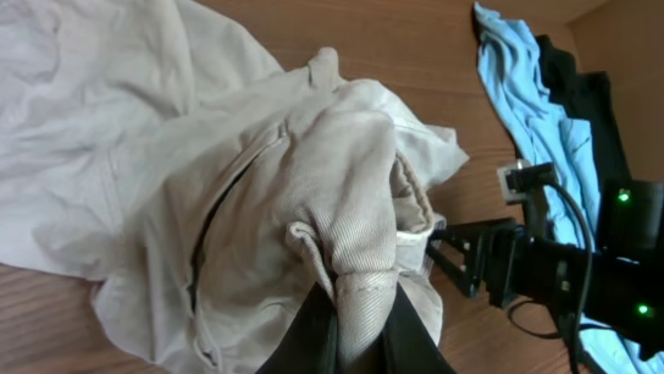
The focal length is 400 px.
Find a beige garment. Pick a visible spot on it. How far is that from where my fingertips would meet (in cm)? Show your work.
Where the fingertips would meet: pixel (356, 296), depth ≈ 9.5 cm
Beige garment: pixel (143, 119), depth ≈ 32.2 cm
Ahead = object depth − fingertip depth = 32.2 − 9.5 = 22.7 cm
Right of the fingertips ≈ -17.6 cm
Down from the fingertips ≈ -6.3 cm
Straight-line distance = √(ahead² + right² + down²) = √(22.7² + (-17.6)² + (-6.3)²) = 29.4 cm
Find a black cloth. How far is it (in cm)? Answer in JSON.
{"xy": [580, 91], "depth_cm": 72.3}
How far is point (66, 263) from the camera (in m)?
0.27
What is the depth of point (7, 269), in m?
0.26
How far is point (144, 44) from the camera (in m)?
0.33
